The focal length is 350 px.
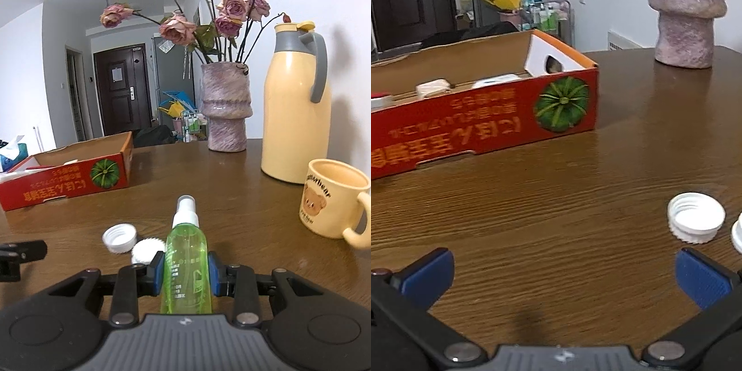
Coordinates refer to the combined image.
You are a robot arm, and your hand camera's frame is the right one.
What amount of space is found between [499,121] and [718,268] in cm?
26.3

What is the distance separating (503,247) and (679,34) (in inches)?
18.49

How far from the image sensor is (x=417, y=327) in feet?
0.225

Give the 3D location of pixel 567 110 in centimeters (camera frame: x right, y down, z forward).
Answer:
(1.1, -7.6, 34.8)

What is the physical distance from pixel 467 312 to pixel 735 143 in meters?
0.309

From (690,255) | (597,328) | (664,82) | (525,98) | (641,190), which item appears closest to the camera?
(690,255)

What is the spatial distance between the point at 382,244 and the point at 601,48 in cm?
158.2

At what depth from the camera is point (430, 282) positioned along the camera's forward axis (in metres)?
0.117

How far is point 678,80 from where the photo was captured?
1.635ft

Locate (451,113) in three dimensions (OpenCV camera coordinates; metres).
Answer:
(-0.096, -0.065, 0.305)

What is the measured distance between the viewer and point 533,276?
8.69 inches

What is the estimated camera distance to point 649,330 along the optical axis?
0.183m

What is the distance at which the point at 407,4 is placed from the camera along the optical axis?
12.690ft

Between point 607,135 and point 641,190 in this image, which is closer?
point 641,190

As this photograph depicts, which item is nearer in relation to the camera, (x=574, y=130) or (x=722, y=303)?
(x=722, y=303)

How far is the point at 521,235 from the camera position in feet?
0.826

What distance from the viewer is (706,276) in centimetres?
11.0
